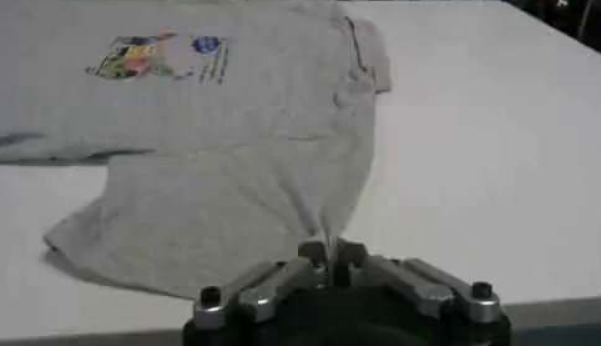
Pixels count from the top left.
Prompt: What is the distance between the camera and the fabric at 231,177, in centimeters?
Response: 29.0 centimeters

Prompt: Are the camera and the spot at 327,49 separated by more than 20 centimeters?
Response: yes

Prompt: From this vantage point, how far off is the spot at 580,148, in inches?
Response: 12.6 inches

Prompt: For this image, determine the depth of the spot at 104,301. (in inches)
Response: 8.6 inches

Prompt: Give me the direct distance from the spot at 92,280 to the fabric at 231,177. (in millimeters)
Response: 104 millimeters

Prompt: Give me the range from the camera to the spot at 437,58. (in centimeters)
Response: 47.8 centimeters

